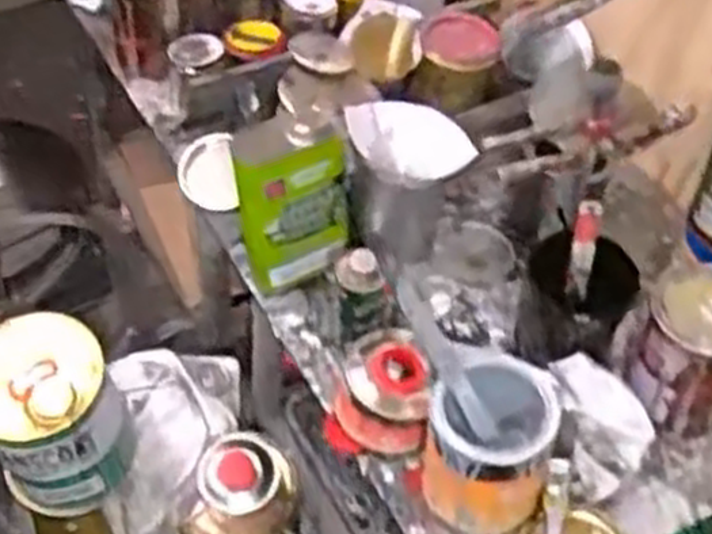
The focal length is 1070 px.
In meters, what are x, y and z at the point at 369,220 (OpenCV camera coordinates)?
(0.014, -0.049, 1.136)

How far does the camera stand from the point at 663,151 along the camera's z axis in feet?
4.28

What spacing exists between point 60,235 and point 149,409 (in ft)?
0.84

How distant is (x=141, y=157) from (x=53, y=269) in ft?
1.25

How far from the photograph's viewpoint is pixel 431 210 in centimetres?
123.2

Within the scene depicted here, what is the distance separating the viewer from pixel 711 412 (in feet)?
3.42

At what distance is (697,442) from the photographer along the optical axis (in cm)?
105.5

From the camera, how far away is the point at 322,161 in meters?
1.05

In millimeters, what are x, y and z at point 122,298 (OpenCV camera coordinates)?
(-394, 54, 1799)

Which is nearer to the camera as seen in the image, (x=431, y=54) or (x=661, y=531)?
(x=661, y=531)

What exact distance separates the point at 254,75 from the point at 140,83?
0.536ft

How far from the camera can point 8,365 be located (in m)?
1.20

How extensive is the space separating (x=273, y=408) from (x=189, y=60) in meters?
0.57

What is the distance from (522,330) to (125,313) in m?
0.90

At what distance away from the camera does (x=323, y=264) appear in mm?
1155

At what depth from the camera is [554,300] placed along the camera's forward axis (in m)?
1.04

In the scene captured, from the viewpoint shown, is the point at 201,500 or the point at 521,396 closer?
the point at 521,396

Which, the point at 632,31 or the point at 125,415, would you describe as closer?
the point at 632,31

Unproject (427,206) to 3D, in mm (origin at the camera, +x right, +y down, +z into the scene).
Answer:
(82, -69, 1234)

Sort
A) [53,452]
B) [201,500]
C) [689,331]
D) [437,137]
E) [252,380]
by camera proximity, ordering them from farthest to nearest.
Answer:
[252,380] > [201,500] > [53,452] > [437,137] > [689,331]

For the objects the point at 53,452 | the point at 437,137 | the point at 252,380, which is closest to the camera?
the point at 437,137

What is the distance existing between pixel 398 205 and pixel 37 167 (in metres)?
0.62

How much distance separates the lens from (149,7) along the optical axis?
1.26 m
